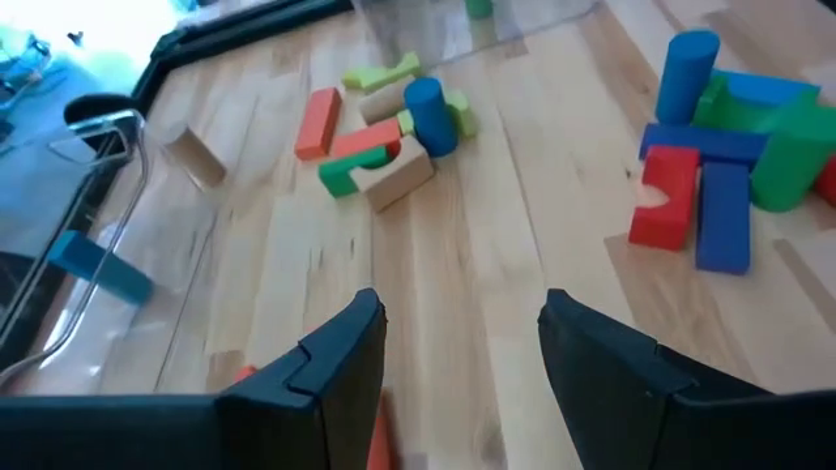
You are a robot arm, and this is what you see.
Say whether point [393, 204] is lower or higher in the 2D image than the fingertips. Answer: Higher
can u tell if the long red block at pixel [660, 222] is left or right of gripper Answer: Right
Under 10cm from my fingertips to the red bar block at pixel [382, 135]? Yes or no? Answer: No
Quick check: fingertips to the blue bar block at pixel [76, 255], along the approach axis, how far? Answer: 19.3cm
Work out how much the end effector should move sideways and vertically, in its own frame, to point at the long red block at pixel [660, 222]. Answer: Right: 13.1cm, down: 2.1cm
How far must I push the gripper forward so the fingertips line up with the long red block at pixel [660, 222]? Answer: 14.2cm
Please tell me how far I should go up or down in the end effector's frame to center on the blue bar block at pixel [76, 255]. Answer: Down: 6.3cm
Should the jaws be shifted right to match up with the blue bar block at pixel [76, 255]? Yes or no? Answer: No
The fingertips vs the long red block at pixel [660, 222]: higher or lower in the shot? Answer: Lower
